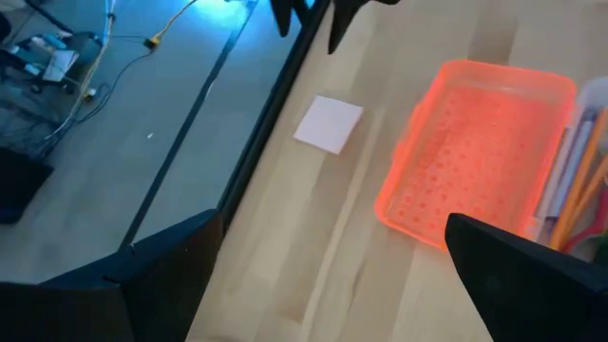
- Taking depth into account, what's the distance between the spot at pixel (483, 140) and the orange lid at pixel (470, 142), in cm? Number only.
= 1.3
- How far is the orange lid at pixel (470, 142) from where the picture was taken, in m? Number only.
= 0.349
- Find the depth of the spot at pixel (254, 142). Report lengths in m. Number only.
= 0.453
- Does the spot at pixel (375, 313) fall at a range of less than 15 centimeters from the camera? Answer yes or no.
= No
